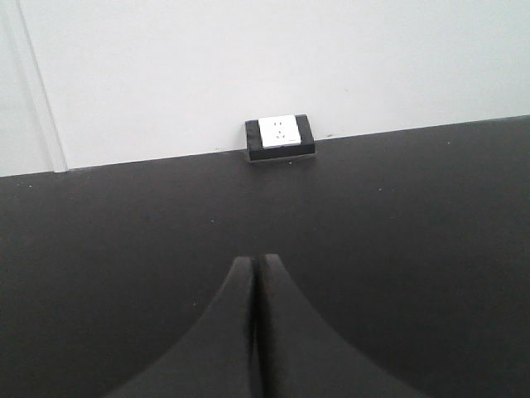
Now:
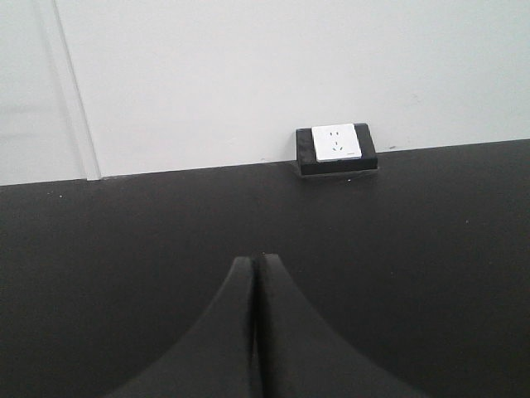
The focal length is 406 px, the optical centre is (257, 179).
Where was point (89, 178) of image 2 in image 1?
[56, 170]
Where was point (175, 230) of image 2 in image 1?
[138, 208]
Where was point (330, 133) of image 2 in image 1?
[274, 124]
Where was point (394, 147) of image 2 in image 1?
[330, 135]
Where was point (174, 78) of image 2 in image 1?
[133, 77]
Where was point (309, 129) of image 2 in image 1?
[256, 121]
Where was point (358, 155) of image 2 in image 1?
[299, 141]
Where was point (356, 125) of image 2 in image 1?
[297, 116]
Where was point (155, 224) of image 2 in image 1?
[119, 205]
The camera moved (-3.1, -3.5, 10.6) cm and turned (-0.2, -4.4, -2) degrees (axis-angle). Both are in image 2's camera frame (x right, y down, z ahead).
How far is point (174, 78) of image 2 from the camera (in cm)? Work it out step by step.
Same point in image 1: (133, 77)
Lens distortion: small
With the camera's turn undone = (133, 77) rotated by (0.2, 4.4, 2) degrees = (170, 74)
Disparity in x = 170 - 174 = -4 px, too small to triangulate
Depth by eye ≈ 79.0 cm
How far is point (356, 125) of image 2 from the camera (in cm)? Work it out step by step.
Same point in image 1: (297, 116)
Lens distortion: small
With the camera's turn undone = (297, 116) rotated by (0.2, 4.4, 2) degrees = (331, 116)
Disparity in x = 331 - 356 = -25 px
Pixels from centre = 331 - 257 = 74 px
Depth = (focal length * move right - pixels from centre * move ahead) / disparity = (406 * (-3.1) - 74 * 10.6) / (-25) = (-1258.6 - 784.4) / (-25) = -2043 / (-25) = 81.7 cm
